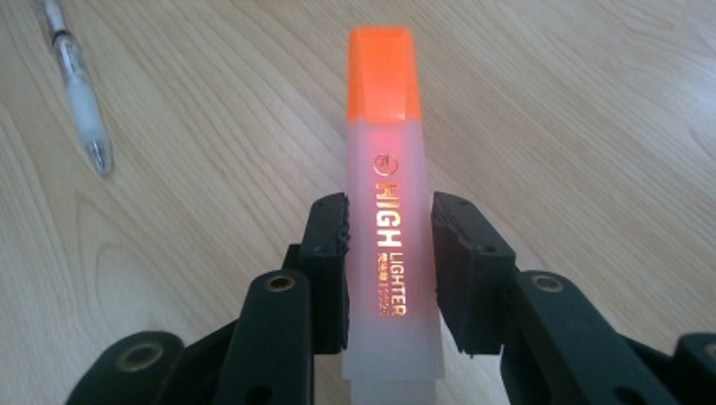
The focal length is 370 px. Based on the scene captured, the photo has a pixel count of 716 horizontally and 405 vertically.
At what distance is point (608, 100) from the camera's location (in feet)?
0.57

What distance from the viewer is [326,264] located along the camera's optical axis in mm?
70

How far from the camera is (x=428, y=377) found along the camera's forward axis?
3.08 inches

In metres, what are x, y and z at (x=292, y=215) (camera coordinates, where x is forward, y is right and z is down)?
(0.157, -0.027, 0.006)

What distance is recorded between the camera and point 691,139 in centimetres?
16.5

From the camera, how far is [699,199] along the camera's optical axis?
15.3 centimetres

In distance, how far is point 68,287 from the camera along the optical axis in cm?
14.7

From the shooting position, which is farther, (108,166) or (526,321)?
(108,166)

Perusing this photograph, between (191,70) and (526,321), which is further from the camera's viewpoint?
(191,70)

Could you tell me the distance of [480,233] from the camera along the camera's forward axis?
0.248 feet

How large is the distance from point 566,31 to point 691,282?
0.14 metres

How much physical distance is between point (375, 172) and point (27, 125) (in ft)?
0.64

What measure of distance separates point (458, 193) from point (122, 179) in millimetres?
151

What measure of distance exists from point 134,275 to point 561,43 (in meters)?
0.23

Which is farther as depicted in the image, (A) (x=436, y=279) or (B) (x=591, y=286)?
(B) (x=591, y=286)

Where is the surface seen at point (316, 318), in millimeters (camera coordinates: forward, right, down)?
(73, -8, 23)

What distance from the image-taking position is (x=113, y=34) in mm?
206
